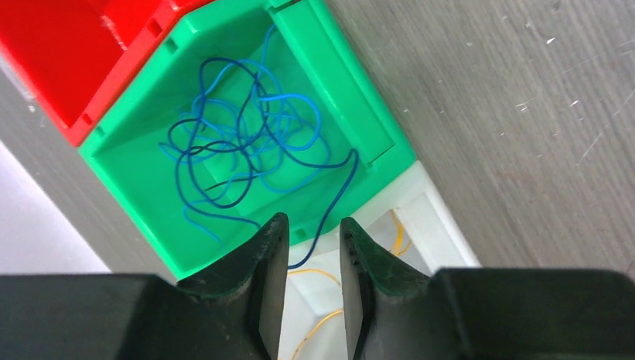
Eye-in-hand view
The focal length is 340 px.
At what distance from the camera does point 158,152 appear?
A. 7.1 in B. 10.1 in

B.

Less than 9 in from the camera: is that where point 485,31 is?
A. Yes B. No

A.

What's the z-distance of point 182,50 from the camera?
A. 10.8 in B. 6.2 in

B.

Point 216,23 and point 447,15: which of them is farther from the lens?
A. point 447,15 B. point 216,23

A.

Camera-to-point 319,214 range?
A. 4.0 in B. 6.7 in

B.

What is the distance between the camera and point 327,12?
A. 11.4 in B. 6.8 in

B.

